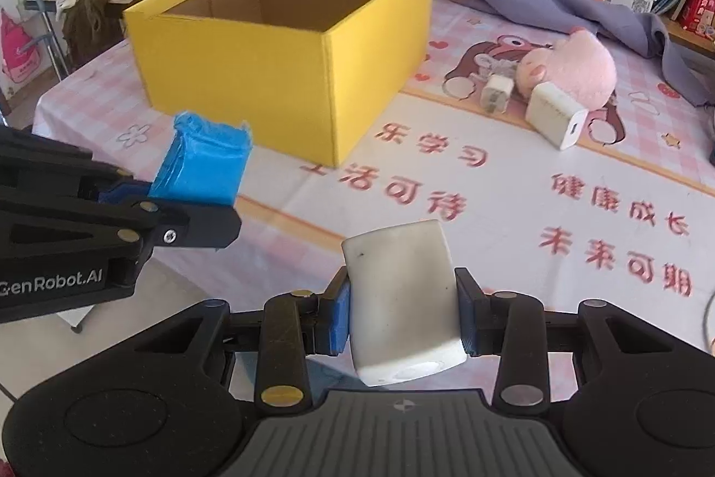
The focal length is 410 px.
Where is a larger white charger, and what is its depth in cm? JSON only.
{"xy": [556, 115], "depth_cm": 35.2}
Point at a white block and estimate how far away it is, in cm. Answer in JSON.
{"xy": [402, 298], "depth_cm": 12.6}
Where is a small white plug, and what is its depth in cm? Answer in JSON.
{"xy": [495, 95], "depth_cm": 39.0}
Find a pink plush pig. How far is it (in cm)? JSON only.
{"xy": [571, 70], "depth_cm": 37.1}
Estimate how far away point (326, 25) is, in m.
0.48
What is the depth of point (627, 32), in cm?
54.0
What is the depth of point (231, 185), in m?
0.16
